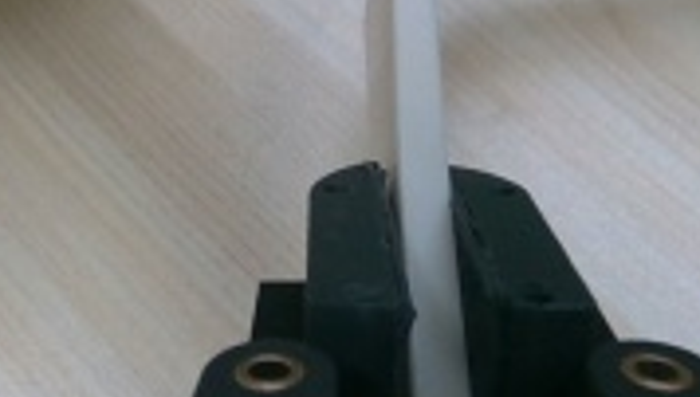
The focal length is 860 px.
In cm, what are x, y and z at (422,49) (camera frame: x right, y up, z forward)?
(1.0, 2.0, 11.5)

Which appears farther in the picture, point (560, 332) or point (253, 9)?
point (253, 9)

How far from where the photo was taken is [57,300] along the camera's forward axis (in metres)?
0.167

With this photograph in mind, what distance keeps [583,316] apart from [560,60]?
0.121m

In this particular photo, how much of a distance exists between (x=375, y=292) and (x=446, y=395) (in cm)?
1.4

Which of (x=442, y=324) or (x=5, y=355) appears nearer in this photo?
(x=442, y=324)

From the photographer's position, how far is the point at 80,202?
176 mm

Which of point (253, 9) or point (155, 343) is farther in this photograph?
point (253, 9)

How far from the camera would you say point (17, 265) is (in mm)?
171

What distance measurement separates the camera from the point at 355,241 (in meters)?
0.089

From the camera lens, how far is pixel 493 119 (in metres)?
0.182

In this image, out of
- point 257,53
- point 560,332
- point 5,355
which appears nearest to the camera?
point 560,332

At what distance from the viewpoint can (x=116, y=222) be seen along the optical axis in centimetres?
17.4

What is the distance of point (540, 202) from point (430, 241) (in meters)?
0.085

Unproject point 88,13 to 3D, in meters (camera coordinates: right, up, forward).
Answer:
(-0.060, 0.043, 0.195)

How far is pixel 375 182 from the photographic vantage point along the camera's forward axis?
0.359 ft

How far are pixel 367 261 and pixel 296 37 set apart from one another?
0.379ft

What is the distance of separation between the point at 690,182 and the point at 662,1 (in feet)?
0.148

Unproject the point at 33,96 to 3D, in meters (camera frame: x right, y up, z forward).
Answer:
(-0.070, 0.023, 0.187)

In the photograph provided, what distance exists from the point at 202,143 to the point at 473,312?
10.8 cm

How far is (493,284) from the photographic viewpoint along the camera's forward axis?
0.080m

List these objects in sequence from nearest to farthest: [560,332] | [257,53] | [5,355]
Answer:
[560,332], [5,355], [257,53]

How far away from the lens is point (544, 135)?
0.590 feet
